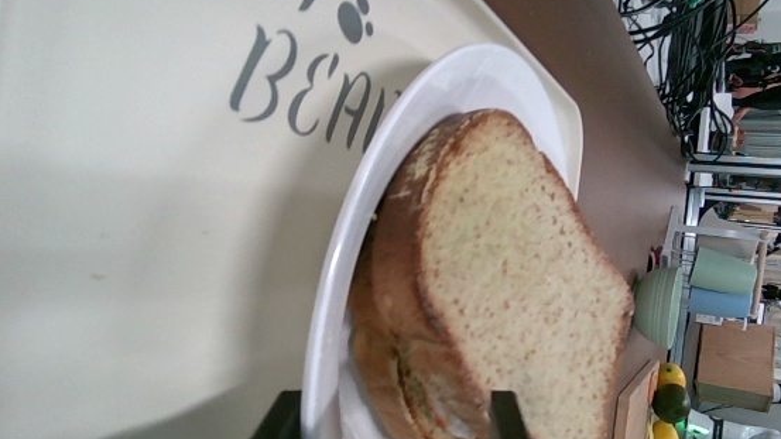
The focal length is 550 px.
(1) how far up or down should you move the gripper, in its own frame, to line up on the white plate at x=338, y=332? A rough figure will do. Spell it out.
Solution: three centimetres up
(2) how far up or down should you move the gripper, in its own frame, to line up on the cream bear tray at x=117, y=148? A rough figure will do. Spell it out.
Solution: eight centimetres up
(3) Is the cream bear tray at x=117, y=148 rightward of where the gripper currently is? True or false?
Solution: false
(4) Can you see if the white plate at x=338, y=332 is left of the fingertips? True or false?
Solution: true
